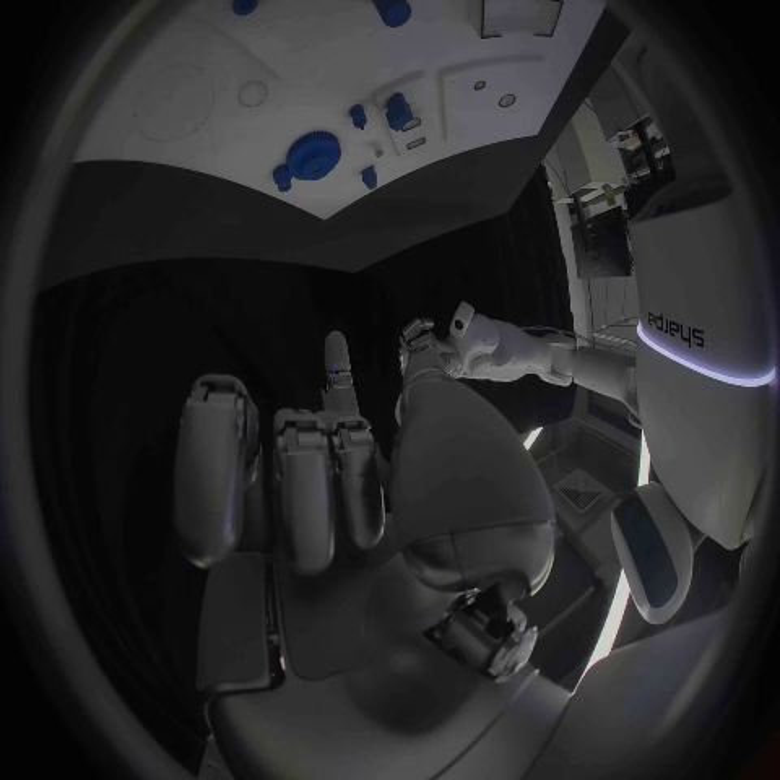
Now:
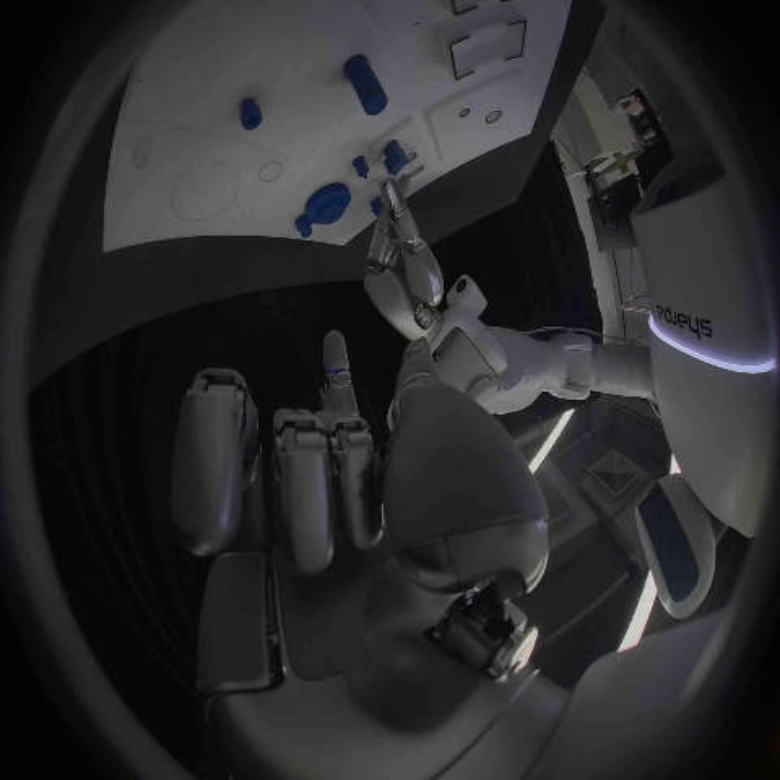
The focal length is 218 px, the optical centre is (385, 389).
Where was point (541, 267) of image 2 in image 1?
[521, 285]
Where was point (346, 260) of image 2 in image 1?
[326, 241]
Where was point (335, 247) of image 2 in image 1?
[315, 219]
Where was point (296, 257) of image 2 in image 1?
[271, 222]
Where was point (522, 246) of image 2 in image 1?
[504, 261]
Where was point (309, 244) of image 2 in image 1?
[286, 207]
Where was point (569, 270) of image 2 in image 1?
[548, 291]
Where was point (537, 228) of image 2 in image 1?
[520, 246]
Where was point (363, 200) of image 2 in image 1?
[353, 166]
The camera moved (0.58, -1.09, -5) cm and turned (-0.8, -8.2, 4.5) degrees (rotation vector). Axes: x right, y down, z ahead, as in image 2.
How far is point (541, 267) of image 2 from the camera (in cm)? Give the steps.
Same point in image 1: (521, 285)
Lens distortion: too large to triangulate
Depth ~ 115.9 cm
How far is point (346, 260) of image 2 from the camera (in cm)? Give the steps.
Same point in image 1: (326, 241)
Lens distortion: too large to triangulate
Depth ~ 51.4 cm
